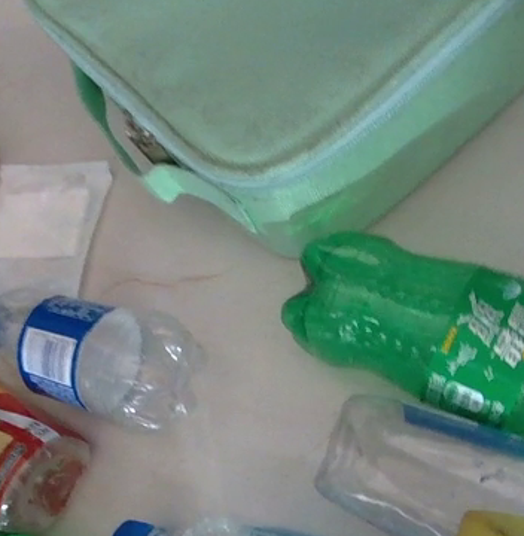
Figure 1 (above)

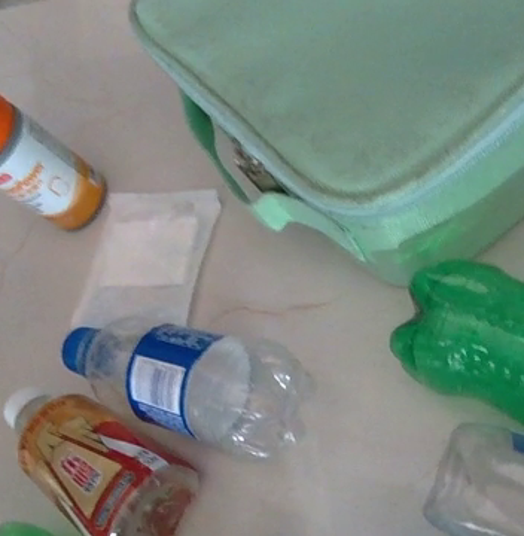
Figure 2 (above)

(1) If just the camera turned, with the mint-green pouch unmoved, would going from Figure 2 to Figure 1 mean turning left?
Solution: no
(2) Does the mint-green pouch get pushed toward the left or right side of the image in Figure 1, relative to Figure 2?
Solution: left
